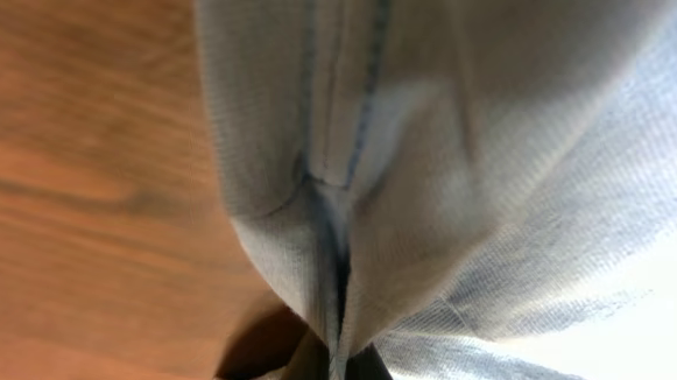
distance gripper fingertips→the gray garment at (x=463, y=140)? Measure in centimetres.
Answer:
6.0
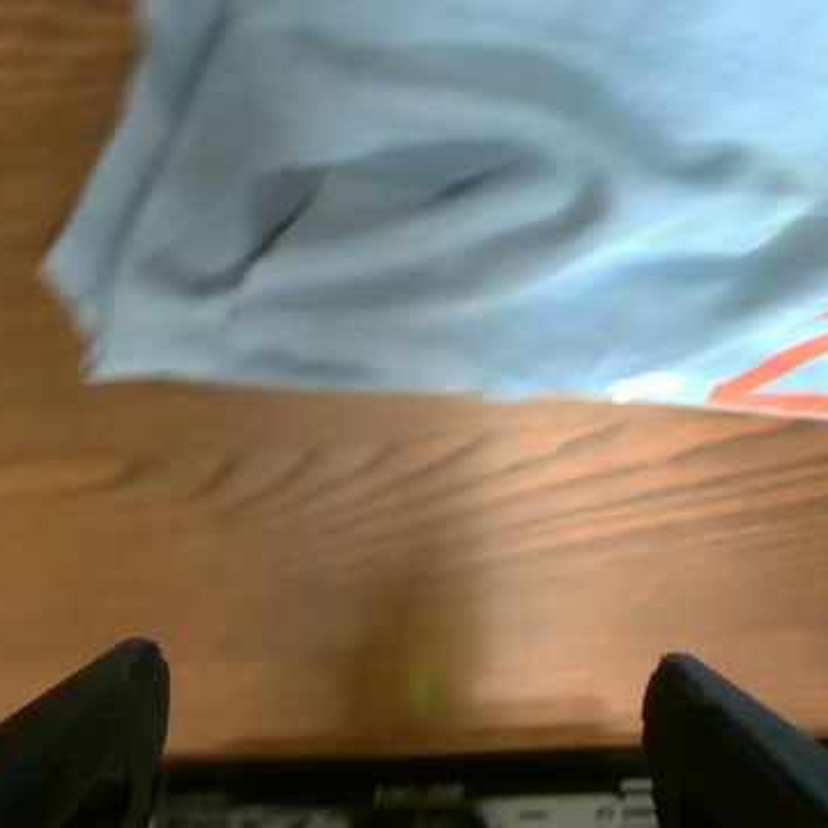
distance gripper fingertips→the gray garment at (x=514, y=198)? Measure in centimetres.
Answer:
15.1
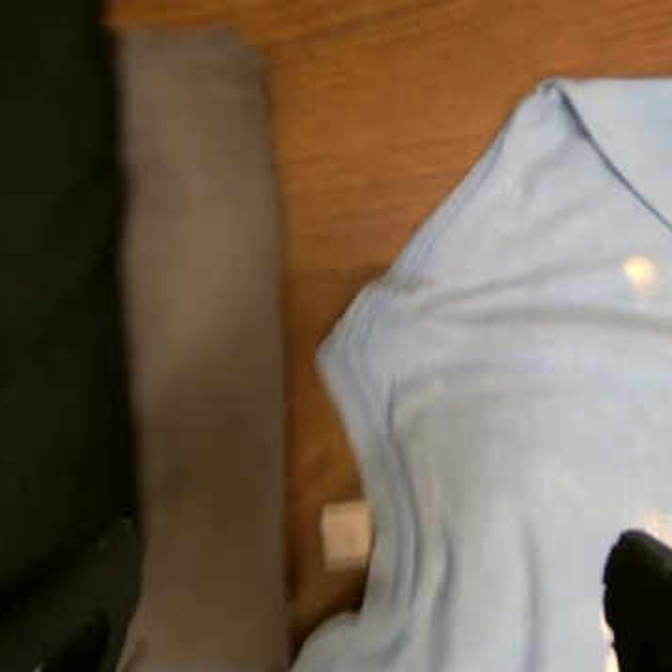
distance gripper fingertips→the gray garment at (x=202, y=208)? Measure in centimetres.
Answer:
19.2
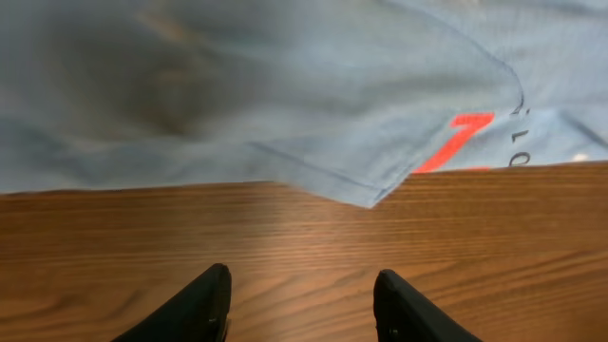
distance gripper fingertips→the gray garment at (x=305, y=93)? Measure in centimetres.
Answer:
9.0
